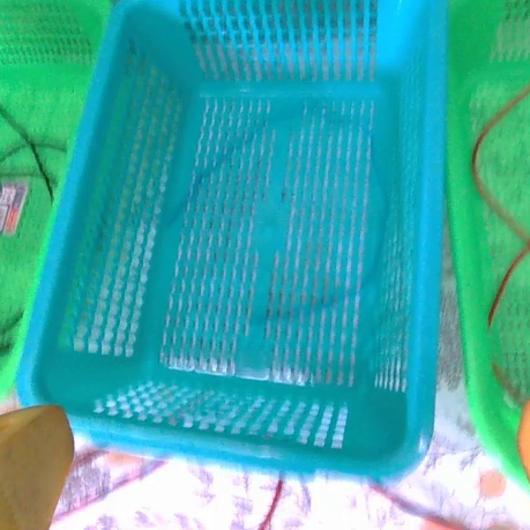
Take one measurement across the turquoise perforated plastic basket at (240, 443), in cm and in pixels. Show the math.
Actual span ≈ 26.3 cm
Edges: (59, 204), (441, 231)
Span in the image = √((441 - 59)² + (231 - 204)²) = 383 px
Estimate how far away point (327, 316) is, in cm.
37.4
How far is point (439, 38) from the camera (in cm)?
31.0
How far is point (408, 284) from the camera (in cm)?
29.0
